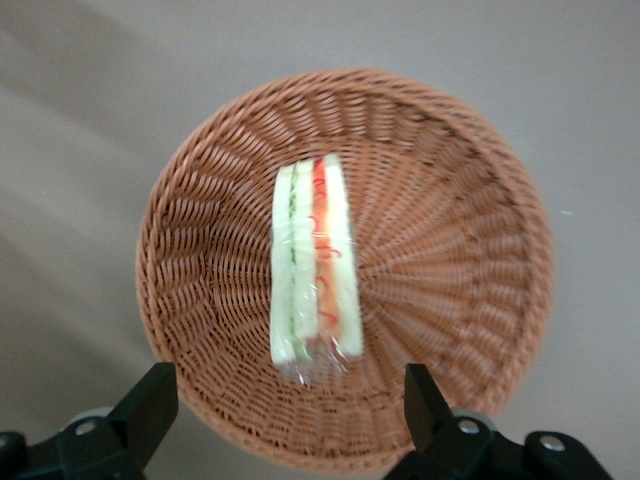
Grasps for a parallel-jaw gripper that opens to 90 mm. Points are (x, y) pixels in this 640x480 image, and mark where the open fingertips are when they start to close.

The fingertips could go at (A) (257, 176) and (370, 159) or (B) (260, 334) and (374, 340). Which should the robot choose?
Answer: B

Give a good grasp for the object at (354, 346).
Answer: [[242, 302], [388, 295]]

